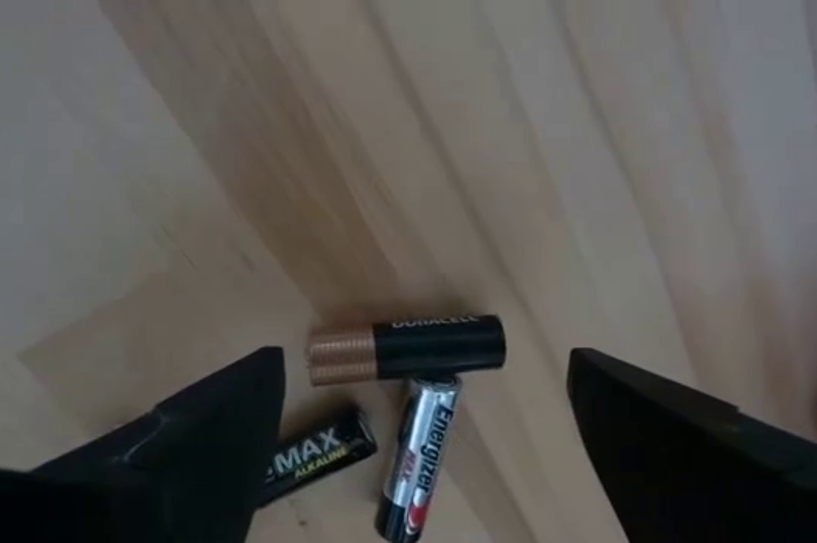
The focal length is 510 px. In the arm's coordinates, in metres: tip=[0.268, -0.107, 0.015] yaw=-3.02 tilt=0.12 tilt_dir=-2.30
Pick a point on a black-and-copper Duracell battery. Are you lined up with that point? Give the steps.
Black-and-copper Duracell battery: pixel (427, 348)
Spot straight below the gripper: (414, 343)
Error right in the picture: about 0.004 m
Error up in the picture: about -0.001 m
Picture right, in the arm's axes = (cos(yaw), sin(yaw)) = (cos(-3.02), sin(-3.02)) = (-0.993, -0.121)
Picture up, in the arm's axes = (-sin(yaw), cos(yaw)) = (0.121, -0.993)
Move = error right * picture right + error up * picture up = 0.004 * (-0.993, -0.121) + (-0.001) * (0.121, -0.993) = (-0.004, 0.001) m
Goal = tip + move = (0.268, -0.107) + (-0.004, 0.001) = (0.264, -0.106) m
Distance to move = sqrt((-0.004)^2 + 0.001^2) = 0.004 m
Lined up (within 0.02 m)? 0.004 < 0.02, so yes
